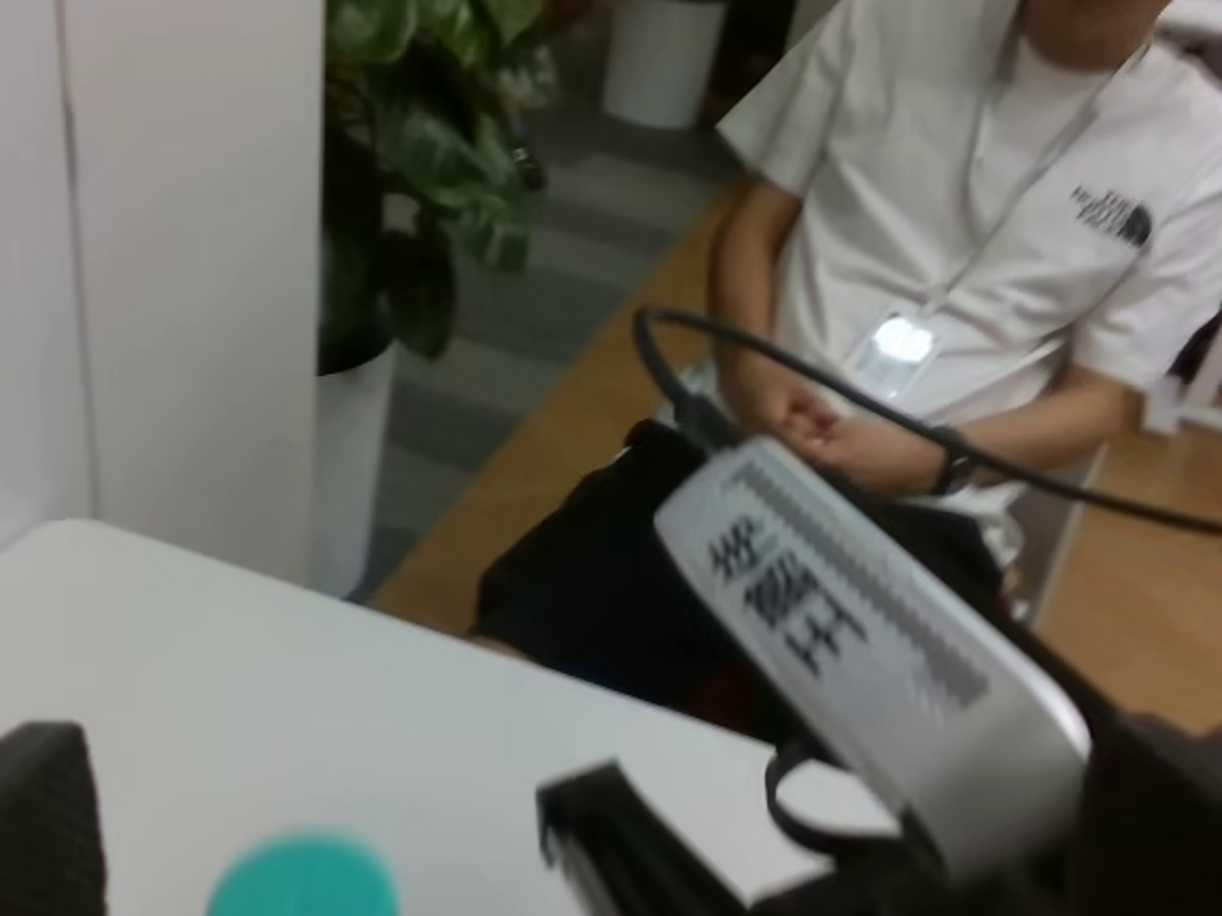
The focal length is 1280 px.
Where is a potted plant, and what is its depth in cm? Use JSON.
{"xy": [666, 18], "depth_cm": 403.9}
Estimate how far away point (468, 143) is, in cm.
151.7
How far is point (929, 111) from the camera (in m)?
1.340
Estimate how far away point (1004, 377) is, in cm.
133.4
